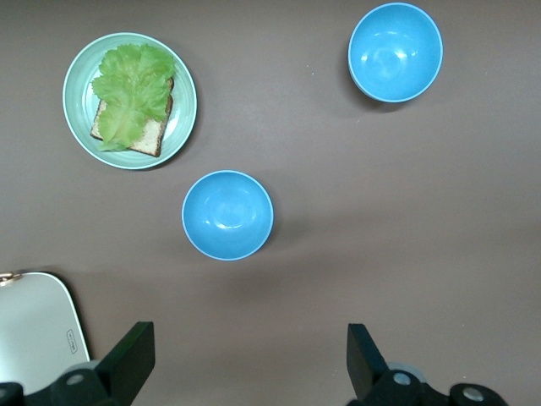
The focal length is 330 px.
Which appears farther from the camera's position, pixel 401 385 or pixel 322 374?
pixel 322 374

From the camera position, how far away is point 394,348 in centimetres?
56.8

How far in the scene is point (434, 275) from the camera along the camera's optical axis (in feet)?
1.811

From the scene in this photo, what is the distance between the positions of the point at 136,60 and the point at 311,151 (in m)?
0.295

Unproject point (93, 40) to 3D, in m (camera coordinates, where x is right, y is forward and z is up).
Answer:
(-0.276, 0.498, 0.255)

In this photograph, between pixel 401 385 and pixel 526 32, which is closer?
pixel 401 385

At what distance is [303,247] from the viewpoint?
54.3 centimetres

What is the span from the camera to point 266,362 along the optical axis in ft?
1.865

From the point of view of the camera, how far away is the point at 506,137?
0.524m

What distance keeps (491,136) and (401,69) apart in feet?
0.606

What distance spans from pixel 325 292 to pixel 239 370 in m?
0.205

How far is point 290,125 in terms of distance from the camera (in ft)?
1.698

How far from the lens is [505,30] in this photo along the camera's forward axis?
50.3 cm

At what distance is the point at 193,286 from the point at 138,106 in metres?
0.296

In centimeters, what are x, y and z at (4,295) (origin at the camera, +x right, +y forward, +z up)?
(-37.4, 45.3, -12.4)

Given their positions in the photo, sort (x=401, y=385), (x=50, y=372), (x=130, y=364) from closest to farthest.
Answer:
1. (x=401, y=385)
2. (x=130, y=364)
3. (x=50, y=372)

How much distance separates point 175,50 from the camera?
0.501m
